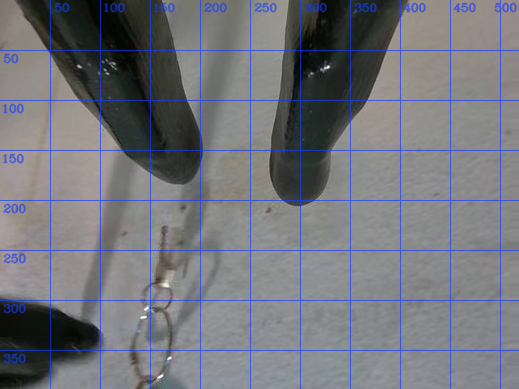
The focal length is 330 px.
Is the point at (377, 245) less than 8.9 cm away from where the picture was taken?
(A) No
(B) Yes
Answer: A
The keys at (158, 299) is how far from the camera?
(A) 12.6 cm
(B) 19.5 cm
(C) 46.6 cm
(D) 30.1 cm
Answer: B
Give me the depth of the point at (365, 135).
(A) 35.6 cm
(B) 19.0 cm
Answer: B
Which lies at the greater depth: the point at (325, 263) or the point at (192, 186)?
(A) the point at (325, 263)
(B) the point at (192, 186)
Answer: B
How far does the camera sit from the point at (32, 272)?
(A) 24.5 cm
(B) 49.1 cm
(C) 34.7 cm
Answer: A
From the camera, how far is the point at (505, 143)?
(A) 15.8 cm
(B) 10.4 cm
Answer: A
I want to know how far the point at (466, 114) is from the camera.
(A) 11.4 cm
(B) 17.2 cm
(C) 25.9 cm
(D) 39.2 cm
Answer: B
